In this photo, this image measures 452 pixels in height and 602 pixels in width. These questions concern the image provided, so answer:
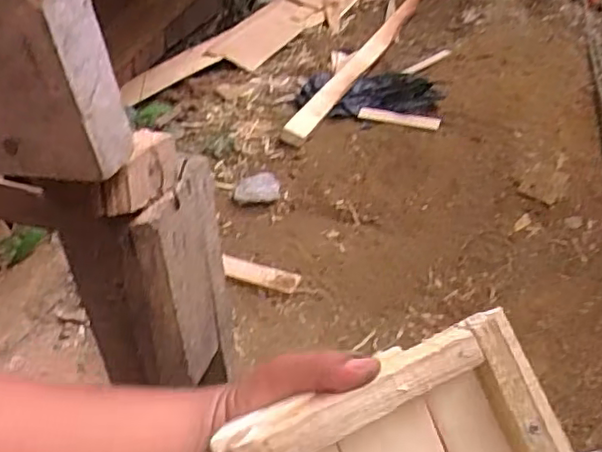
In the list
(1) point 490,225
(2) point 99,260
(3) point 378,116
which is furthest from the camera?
(3) point 378,116

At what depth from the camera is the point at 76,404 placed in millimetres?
328

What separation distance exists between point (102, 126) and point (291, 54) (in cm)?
134.8

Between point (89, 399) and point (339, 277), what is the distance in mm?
653

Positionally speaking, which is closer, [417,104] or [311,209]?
[311,209]

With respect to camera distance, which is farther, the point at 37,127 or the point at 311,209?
the point at 311,209

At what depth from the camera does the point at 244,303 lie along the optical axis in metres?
0.926

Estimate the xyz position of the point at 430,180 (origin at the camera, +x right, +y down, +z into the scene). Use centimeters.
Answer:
(22.6, -8.0, 111.1)

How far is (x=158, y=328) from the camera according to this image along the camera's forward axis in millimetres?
506

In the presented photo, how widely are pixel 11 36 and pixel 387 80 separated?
115.5cm

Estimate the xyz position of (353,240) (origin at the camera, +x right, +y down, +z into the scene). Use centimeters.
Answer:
(8.6, 2.4, 103.7)

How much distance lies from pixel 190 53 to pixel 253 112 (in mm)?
365

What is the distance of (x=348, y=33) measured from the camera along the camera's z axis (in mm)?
1860

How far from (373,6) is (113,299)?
5.944 ft

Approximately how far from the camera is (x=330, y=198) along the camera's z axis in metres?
1.098

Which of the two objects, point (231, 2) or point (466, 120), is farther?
point (231, 2)

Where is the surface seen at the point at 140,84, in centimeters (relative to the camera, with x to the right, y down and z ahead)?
(-38.7, -34.1, 153.2)

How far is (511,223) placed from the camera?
1.040 metres

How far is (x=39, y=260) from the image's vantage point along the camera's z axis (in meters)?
0.945

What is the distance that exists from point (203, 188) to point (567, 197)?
2.511ft

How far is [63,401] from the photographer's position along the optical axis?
1.062 ft

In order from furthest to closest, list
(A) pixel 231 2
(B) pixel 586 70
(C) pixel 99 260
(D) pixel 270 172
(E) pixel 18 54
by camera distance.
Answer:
(A) pixel 231 2, (B) pixel 586 70, (D) pixel 270 172, (C) pixel 99 260, (E) pixel 18 54

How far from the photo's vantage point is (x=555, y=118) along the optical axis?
1311 mm
